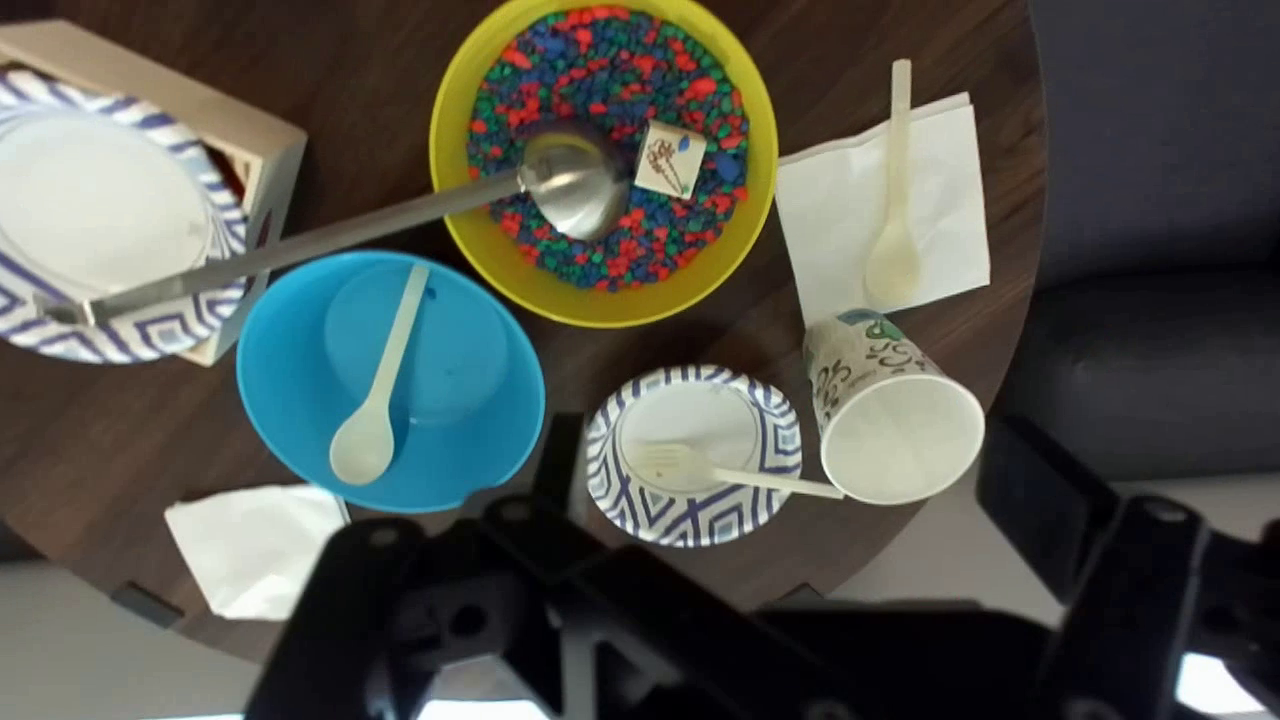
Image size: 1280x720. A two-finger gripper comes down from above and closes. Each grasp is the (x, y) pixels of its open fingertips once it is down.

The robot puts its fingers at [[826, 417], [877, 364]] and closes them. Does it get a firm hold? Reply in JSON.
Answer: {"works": false, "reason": "too_narrow"}

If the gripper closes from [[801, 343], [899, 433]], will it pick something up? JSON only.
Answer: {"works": false, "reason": "finger_hits_object"}

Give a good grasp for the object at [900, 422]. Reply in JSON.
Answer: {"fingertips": [[806, 386], [963, 381]]}

